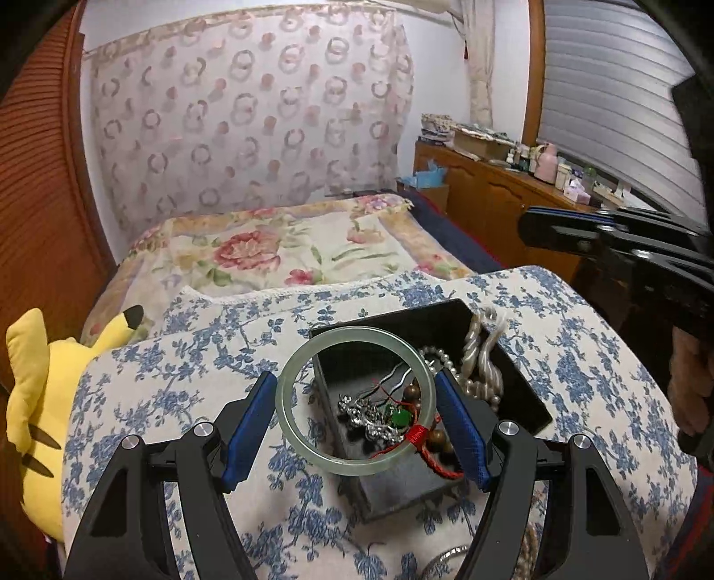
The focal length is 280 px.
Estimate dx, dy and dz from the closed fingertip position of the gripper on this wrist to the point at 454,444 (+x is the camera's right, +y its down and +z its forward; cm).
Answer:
(3.6, 1.6, -4.5)

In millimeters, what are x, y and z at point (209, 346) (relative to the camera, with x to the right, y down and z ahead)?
(-145, 42, 241)

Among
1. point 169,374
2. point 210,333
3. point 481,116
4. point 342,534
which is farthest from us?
point 481,116

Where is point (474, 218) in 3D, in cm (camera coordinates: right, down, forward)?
(75.1, -54.1, 158.6)

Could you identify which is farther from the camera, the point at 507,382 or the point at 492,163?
the point at 492,163

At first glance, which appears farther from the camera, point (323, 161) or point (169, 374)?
point (323, 161)

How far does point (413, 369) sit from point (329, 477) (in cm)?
10.3

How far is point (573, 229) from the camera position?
9.0 cm

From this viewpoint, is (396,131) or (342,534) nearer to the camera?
(342,534)

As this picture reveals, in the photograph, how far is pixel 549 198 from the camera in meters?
1.049

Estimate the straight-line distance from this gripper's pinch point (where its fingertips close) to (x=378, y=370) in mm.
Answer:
101

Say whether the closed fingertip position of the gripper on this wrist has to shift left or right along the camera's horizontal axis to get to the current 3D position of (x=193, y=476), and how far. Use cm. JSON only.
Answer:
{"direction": "left", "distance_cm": 4.2}

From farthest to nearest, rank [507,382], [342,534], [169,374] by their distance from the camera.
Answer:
[169,374] → [507,382] → [342,534]

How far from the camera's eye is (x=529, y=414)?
5.86 inches

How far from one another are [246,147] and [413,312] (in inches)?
72.98

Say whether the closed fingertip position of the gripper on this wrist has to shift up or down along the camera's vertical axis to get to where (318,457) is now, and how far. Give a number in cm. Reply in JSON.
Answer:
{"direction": "down", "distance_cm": 3.1}

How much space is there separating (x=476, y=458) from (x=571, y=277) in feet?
4.614

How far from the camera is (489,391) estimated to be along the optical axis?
0.571 ft

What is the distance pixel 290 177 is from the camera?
5.833 feet

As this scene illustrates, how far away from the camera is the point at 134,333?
1.420 feet

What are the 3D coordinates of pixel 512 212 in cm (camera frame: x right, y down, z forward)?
(86.7, -50.7, 128.7)

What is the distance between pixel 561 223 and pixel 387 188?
7.046 ft

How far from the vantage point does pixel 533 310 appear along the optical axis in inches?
11.79

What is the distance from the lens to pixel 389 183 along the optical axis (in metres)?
2.027

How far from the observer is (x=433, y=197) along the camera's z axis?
5.586ft

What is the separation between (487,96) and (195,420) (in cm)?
231.6

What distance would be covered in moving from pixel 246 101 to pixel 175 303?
4.958ft
